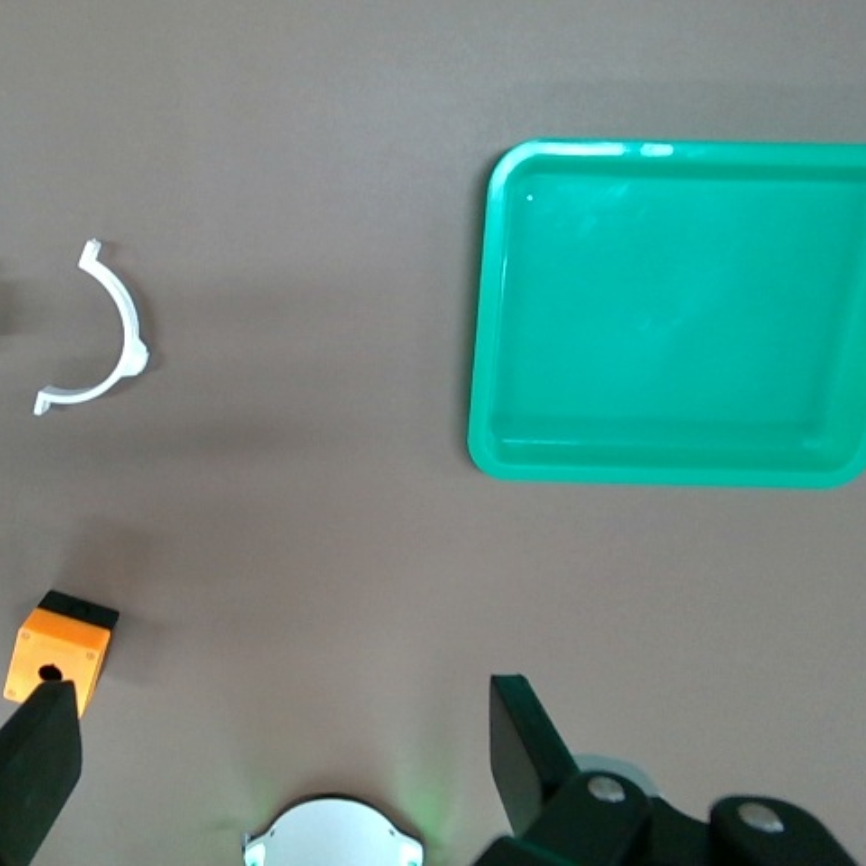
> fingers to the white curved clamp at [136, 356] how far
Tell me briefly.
My estimate: 44.5 centimeters.
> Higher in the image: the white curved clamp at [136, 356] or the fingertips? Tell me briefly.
The white curved clamp at [136, 356] is higher in the image.
